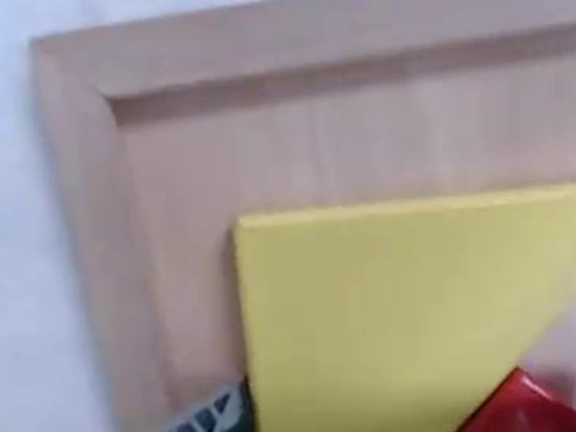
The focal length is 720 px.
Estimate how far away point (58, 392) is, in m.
0.120
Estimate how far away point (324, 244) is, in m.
0.113
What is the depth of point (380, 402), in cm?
12.0
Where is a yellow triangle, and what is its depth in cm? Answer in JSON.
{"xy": [391, 311], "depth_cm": 11.6}
